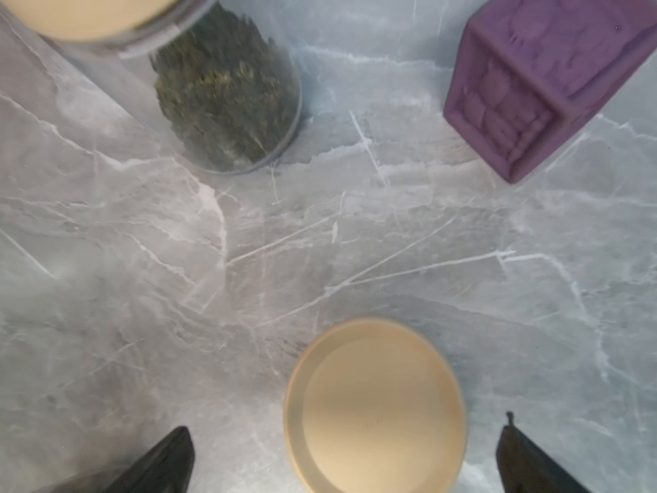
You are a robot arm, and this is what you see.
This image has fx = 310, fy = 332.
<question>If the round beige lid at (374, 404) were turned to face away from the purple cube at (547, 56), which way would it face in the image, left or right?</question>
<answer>left</answer>
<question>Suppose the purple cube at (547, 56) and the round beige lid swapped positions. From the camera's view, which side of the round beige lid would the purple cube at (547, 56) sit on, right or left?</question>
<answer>left</answer>
